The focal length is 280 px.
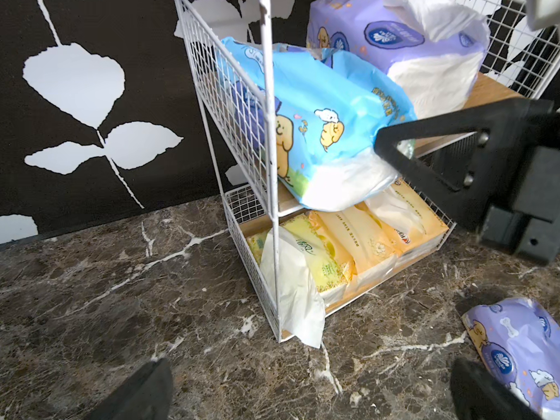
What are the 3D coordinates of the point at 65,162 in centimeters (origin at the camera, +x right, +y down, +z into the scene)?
(-30.5, -6.4, 45.0)

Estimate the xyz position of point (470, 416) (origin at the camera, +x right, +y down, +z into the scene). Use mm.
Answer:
(58, 59, 77)

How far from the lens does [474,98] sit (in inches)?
10.27

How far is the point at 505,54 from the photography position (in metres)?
0.573

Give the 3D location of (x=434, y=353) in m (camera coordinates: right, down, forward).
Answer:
(0.209, 0.181, 0.347)

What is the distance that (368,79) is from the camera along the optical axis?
7.50 inches

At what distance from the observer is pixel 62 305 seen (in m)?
0.415

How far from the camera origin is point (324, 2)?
9.84 inches

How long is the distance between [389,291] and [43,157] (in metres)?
0.525

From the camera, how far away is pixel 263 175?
0.192 m

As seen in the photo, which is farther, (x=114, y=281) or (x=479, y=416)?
(x=114, y=281)

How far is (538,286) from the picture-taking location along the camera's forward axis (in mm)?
398

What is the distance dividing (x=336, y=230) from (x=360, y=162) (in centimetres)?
22.3

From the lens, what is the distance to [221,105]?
0.237 meters

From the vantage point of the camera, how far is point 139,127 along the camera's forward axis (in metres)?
0.448

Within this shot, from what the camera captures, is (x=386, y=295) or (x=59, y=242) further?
(x=59, y=242)

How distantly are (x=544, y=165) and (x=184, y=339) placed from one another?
40.0 centimetres

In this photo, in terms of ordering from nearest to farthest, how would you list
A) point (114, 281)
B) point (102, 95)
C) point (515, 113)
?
1. point (515, 113)
2. point (102, 95)
3. point (114, 281)

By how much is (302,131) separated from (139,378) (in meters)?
0.135

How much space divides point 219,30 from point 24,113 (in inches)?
10.22

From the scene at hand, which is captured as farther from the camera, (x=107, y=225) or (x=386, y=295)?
(x=107, y=225)

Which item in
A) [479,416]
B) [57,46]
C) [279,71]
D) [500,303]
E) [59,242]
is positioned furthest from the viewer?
[59,242]

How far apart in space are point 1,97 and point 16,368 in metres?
0.298
